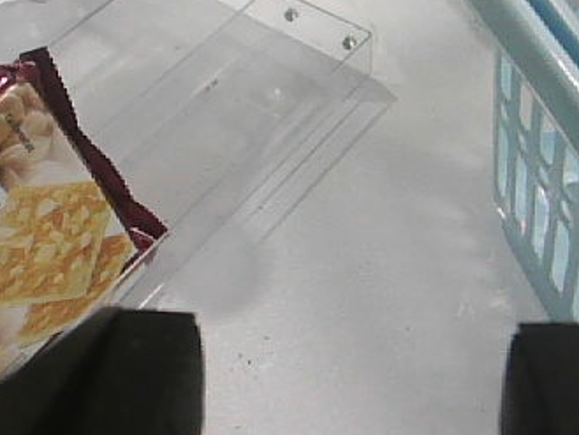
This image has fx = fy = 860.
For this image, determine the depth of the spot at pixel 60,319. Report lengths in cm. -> 40.6
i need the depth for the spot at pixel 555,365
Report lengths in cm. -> 10.0
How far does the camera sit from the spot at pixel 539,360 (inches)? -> 4.0
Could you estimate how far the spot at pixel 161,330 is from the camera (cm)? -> 11.3
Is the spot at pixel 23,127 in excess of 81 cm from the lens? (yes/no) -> No
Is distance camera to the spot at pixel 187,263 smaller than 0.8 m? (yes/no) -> Yes
